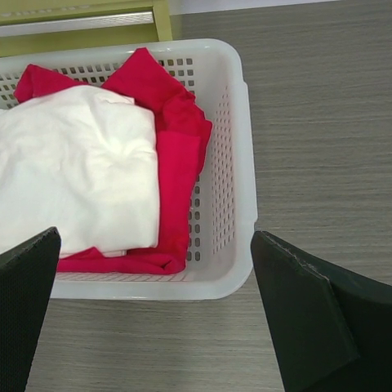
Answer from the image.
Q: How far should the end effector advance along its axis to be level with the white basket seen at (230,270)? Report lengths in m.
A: 0.032 m
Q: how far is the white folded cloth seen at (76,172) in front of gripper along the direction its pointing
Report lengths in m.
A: 0.160 m
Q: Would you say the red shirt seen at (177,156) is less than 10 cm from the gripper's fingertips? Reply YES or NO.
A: NO
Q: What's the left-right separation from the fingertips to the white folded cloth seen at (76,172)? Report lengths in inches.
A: Left: 3.6 in
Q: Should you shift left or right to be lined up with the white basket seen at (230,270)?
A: Right
